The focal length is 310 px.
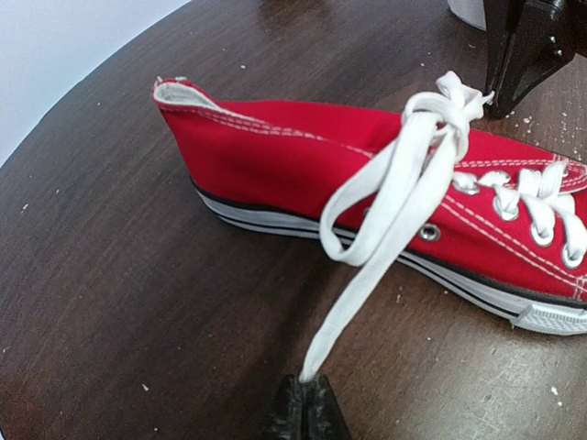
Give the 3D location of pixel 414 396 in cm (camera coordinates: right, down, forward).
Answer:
(4.6, 6.8, 10.8)

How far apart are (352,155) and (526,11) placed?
0.14 meters

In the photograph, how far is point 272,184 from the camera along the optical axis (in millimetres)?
114

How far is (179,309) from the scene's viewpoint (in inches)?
5.67

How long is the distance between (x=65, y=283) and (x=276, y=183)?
0.550ft

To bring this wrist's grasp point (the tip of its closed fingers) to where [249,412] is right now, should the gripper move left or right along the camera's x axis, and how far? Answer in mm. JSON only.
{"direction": "left", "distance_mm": 23}

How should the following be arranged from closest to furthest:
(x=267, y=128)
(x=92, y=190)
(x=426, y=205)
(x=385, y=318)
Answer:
(x=426, y=205)
(x=267, y=128)
(x=385, y=318)
(x=92, y=190)

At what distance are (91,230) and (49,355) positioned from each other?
9.1 cm

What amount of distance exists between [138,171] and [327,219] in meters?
0.17

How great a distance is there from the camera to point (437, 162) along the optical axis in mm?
89

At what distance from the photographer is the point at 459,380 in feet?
0.35

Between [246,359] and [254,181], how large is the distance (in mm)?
77

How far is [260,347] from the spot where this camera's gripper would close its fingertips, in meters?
0.04

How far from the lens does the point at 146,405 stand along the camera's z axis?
0.397 ft

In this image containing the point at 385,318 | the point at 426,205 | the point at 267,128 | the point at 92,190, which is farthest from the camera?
the point at 92,190

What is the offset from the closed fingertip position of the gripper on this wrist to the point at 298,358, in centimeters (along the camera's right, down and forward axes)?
(-0.2, 0.2, 3.1)

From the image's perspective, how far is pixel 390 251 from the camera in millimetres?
87

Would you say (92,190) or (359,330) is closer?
(359,330)

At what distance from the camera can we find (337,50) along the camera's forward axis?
23.2 centimetres

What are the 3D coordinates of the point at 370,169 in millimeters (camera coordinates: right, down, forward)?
(20, -18, 90)

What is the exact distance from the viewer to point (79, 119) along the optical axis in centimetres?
27.2

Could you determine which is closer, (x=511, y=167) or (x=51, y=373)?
(x=511, y=167)

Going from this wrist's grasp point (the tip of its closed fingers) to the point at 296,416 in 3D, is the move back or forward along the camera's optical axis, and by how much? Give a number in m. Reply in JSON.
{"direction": "back", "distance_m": 0.022}

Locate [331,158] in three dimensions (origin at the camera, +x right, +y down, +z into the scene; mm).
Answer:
(10, -23, 100)

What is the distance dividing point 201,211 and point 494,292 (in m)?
0.15

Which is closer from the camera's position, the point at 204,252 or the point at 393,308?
the point at 393,308

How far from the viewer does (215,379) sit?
12.4cm
